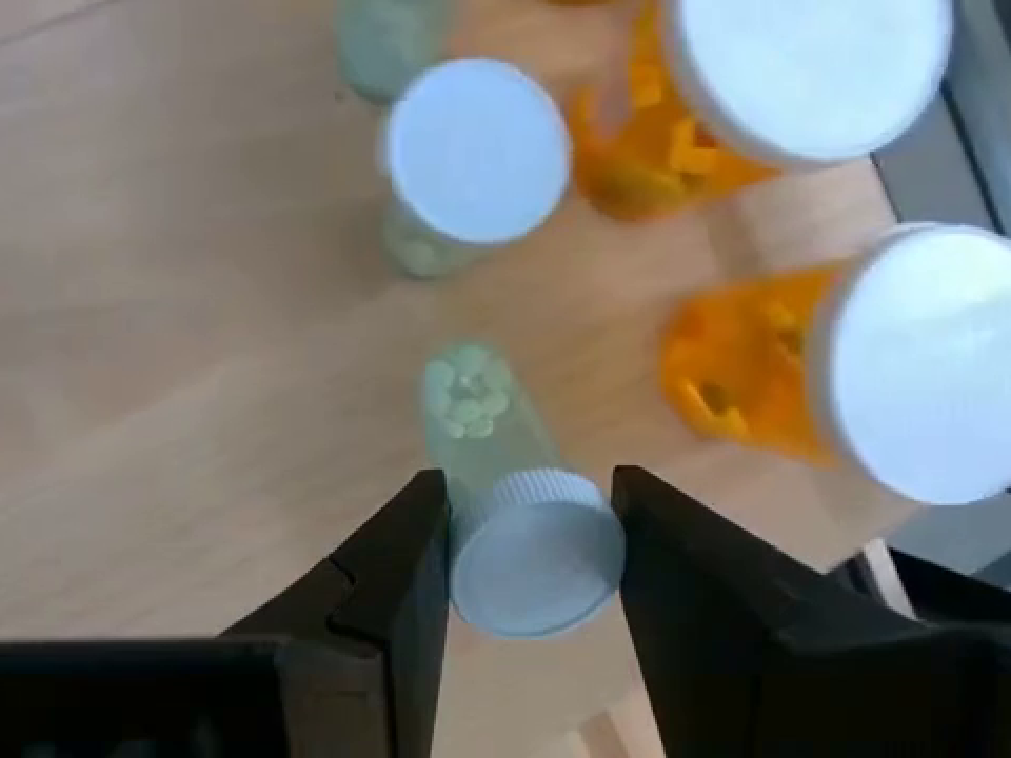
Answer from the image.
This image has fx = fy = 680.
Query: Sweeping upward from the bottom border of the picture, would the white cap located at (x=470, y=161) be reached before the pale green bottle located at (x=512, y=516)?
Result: no
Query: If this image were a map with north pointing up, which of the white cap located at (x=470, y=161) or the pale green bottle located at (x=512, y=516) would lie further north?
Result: the white cap
